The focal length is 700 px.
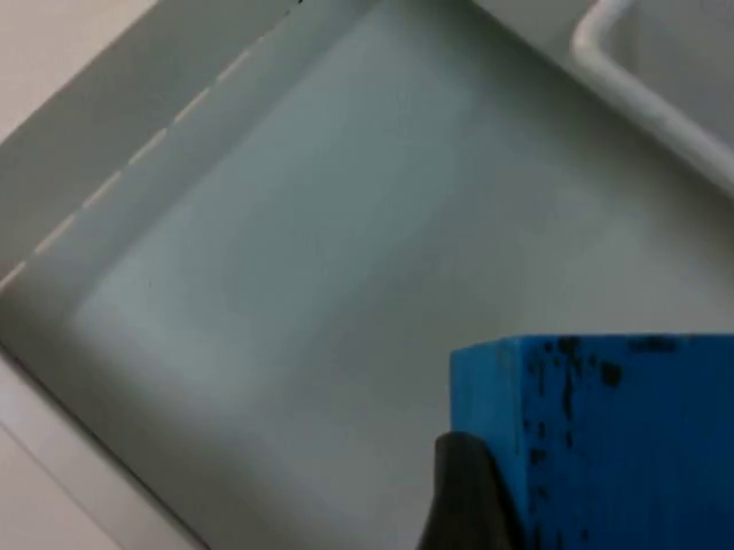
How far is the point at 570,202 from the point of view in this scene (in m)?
0.255

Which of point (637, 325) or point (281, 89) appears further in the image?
point (281, 89)

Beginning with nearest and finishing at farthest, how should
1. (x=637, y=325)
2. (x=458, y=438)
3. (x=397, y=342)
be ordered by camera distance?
(x=458, y=438)
(x=637, y=325)
(x=397, y=342)

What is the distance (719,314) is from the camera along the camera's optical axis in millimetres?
236

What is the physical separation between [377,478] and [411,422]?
2.4cm

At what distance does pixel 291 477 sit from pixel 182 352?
0.061 metres

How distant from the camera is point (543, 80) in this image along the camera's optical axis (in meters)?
0.259

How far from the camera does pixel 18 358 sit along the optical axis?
0.821ft

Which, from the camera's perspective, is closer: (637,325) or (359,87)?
(637,325)

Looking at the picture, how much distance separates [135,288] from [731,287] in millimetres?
211

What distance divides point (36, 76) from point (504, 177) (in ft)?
0.657

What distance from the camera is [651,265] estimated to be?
9.64 inches

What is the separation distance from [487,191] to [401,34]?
0.071m

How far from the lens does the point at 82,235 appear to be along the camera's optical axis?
0.269 metres

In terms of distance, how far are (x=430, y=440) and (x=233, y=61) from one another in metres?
0.167

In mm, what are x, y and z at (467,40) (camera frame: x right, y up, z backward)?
(39, 97, -268)

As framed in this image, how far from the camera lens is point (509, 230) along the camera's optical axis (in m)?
0.260

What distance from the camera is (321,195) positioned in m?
0.275

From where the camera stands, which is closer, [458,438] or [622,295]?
[458,438]

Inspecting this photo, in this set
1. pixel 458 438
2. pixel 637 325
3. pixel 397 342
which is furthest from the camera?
pixel 397 342

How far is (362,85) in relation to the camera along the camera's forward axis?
276 millimetres

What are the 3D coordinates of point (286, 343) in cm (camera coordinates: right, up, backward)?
(-3.0, -1.8, -26.3)

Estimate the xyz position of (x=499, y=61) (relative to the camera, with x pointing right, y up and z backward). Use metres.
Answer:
(0.050, 0.088, -0.264)
